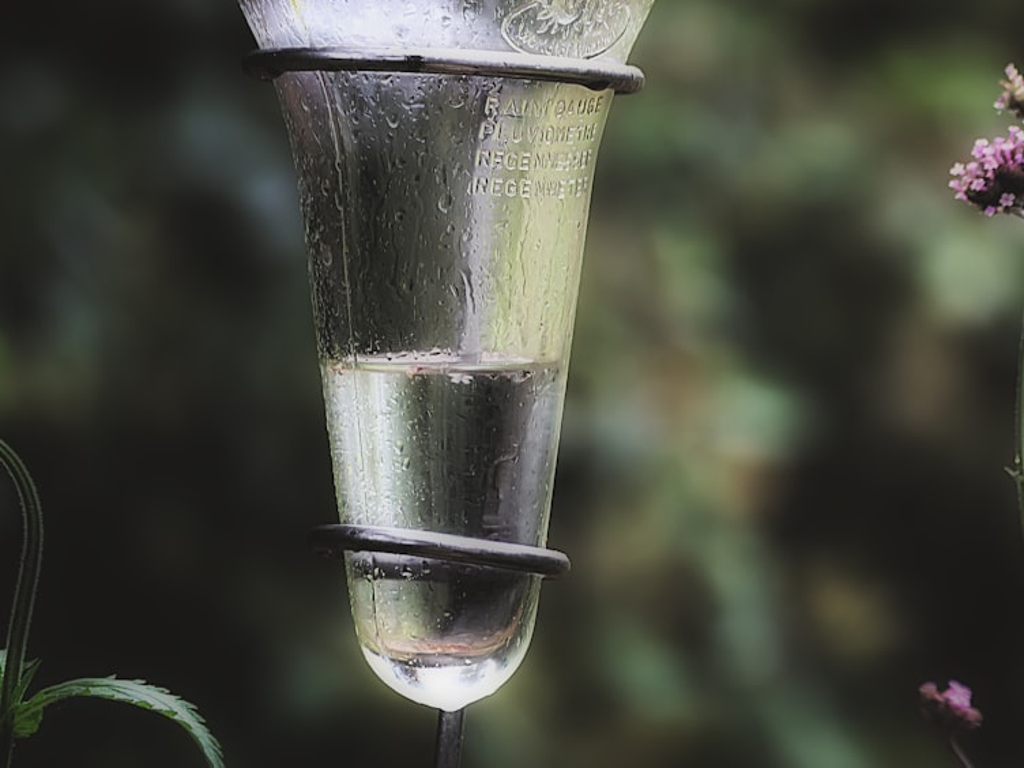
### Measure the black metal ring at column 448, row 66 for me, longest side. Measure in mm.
Approx. 83 mm

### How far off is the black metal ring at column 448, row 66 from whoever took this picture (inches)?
Approx. 21.4 in

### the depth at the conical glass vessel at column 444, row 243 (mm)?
Approx. 558 mm

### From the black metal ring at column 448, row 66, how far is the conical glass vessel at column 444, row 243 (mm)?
Approx. 39 mm

